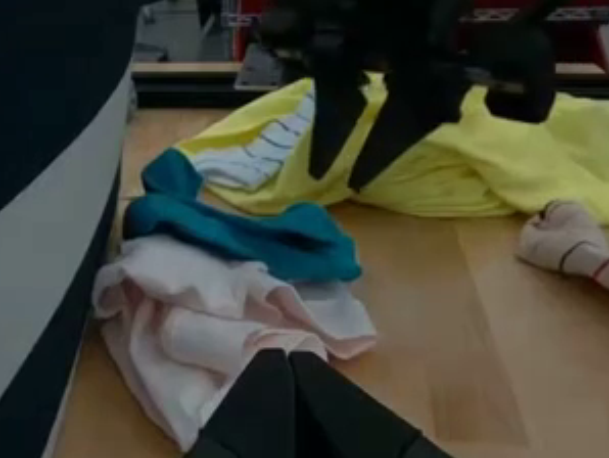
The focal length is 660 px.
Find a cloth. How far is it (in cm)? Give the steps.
Location: (299, 242)
Edge pixels: (147, 193), (354, 248)
Apparent size = sqrt((354 - 147)^2 + (248 - 193)^2) = 214 px
True size ≈ 13.3 cm
Depth = focal length * true size / apparent size = 660 * 13.3 / 214 = 41.0 cm
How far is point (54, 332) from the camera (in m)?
0.273
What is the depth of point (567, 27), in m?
1.888
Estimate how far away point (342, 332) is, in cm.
36.8
